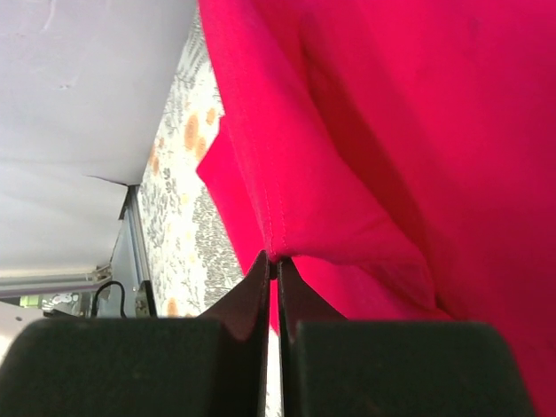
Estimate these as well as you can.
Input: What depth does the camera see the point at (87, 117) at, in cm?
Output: 50cm
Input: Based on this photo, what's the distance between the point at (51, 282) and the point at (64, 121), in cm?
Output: 42cm
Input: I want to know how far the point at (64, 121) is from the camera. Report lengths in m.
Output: 0.49m
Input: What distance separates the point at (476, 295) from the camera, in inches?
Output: 5in
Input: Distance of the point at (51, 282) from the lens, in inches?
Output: 29in
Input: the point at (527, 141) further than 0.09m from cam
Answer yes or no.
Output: yes
